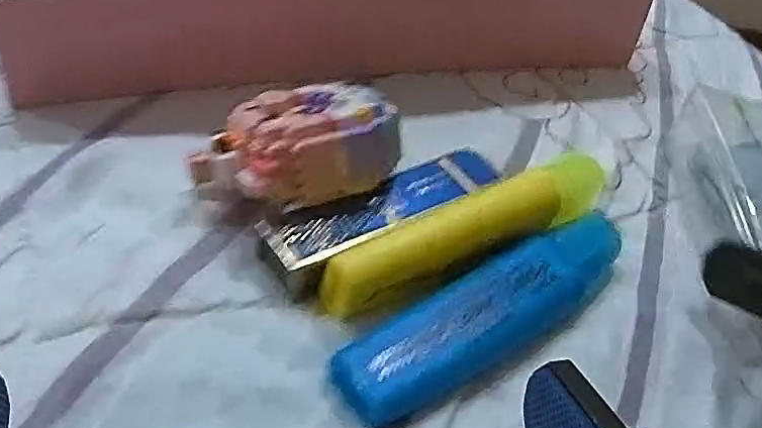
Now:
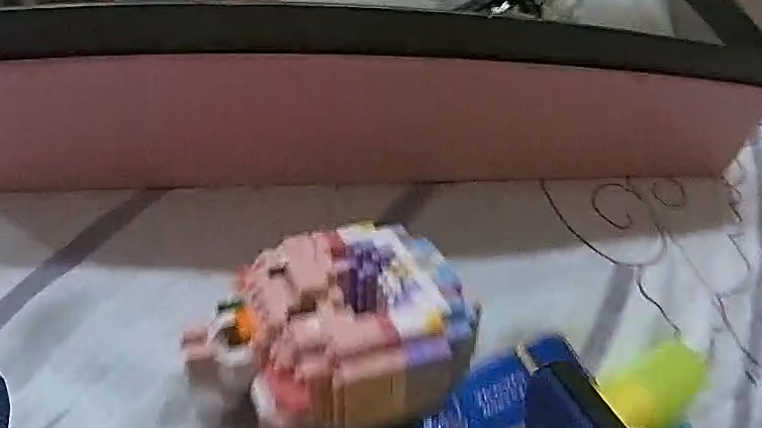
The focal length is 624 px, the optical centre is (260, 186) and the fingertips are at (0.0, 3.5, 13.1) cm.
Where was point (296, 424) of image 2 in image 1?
[269, 185]
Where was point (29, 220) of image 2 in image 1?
[65, 118]
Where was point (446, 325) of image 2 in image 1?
[371, 114]
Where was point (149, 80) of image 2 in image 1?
out of view
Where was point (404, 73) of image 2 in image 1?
out of view
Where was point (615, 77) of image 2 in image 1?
out of view
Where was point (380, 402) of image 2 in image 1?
[328, 162]
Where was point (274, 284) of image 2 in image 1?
[249, 113]
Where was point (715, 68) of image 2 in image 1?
out of view
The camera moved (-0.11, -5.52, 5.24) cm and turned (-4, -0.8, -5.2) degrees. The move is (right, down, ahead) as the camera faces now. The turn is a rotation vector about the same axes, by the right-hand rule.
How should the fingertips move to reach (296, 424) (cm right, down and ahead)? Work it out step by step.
In image 1: (269, 185)
Lens distortion: small
Corrected for the turn = (269, 185) rotated by (4, 0.8, 5.2) degrees = (280, 143)
Shift in y = 143 − 424 = -281 px
Pixels from centre = 143 − 186 = -43 px
Depth = (focal length × move down − pixels from centre × move ahead) ÷ shift = (624 × (-5.52) − (-43) × 5.24) ÷ (-281) = (-3444.48 − (-225.32)) ÷ (-281) = -3219.16 ÷ (-281) = 11.5 cm
Right of the camera ≈ 0.7 cm
Down from the camera ≈ 4.6 cm
Offset = (right, down, depth) − fingertips = (0.7, 4.6, 11.5) − (0.0, 3.5, 13.1) = (0.7, 1.1, -1.6) cm
Between the fingers? yes
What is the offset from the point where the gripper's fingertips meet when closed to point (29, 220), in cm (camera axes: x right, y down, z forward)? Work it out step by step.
In image 1: (65, 118)
Lens distortion: small
Corrected for the turn = (65, 118) rotated by (4, 0.8, 5.2) degrees = (81, 57)
Shift in y = 57 − 220 = -163 px
Pixels from centre = 57 − 186 = -129 px
Depth = (focal length × move down − pixels from centre × move ahead) ÷ shift = (624 × (-5.52) − (-129) × 5.24) ÷ (-163) = (-3444.48 − (-675.96)) ÷ (-163) = -2768.52 ÷ (-163) = 17.0 cm
Right of the camera ≈ -6.6 cm
Down from the camera ≈ 1.0 cm
Offset = (right, down, depth) − fingertips = (-6.6, 1.0, 17.0) − (0.0, 3.5, 13.1) = (-6.6, -2.5, 3.9) cm
Between the fingers? no
